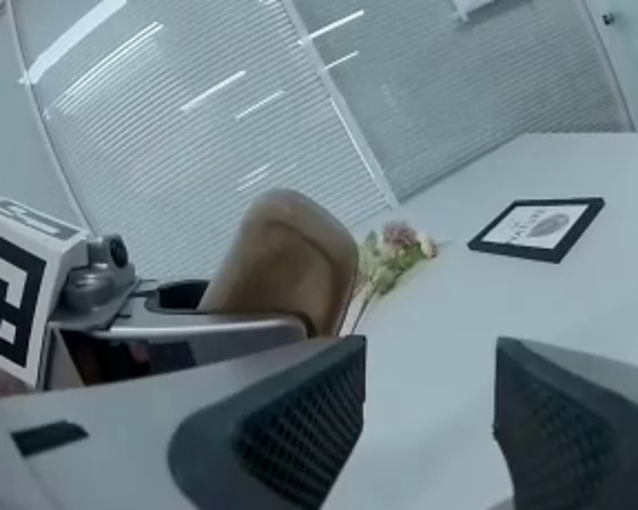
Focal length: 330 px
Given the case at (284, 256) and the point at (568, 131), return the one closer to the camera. The case at (284, 256).
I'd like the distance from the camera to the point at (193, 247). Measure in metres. 1.281 m.
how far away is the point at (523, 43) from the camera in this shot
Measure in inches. 34.8 in.
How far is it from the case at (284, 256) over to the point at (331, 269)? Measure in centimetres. 2.4 cm.
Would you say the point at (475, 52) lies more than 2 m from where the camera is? No.
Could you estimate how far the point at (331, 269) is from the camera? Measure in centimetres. 17.7 cm.
